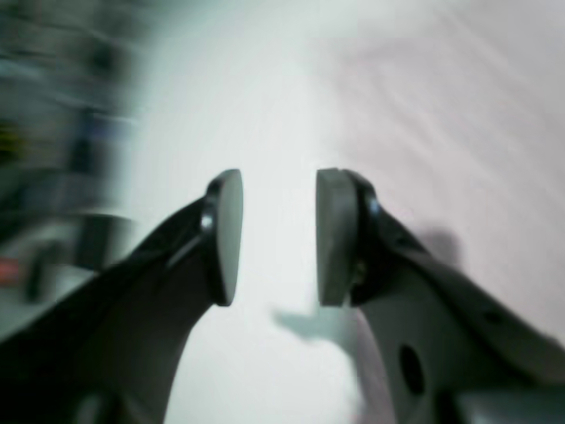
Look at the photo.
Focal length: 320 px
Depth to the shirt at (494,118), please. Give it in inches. ~8.1 inches.
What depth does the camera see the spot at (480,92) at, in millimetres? ~213 millimetres.
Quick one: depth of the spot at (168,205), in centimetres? ~38.4 centimetres.
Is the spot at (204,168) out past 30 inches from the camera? No.
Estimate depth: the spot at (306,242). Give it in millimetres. ~270 millimetres.
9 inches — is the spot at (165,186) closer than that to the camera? No.
